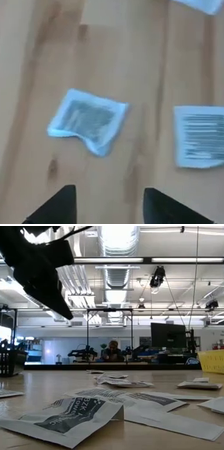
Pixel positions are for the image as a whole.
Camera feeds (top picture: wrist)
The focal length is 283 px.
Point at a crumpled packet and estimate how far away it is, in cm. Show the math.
Location: (89, 119)
Endpoints: (58, 107), (117, 132)
Apparent size = √((117 - 58)² + (132 - 107)²) = 64 px
True size ≈ 5.9 cm
Depth = focal length · true size / apparent size = 283 · 5.9 / 64 = 26.1 cm
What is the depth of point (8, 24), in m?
0.302
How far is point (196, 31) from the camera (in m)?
0.265
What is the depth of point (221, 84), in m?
0.243
